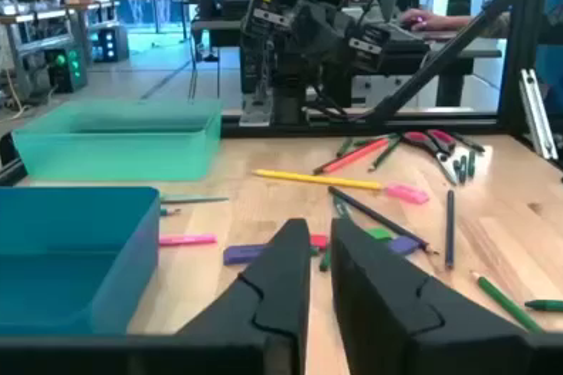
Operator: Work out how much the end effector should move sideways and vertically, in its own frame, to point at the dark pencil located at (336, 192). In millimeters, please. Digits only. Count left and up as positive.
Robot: [-58, -167]
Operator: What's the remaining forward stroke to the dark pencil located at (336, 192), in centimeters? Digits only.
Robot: 41.1
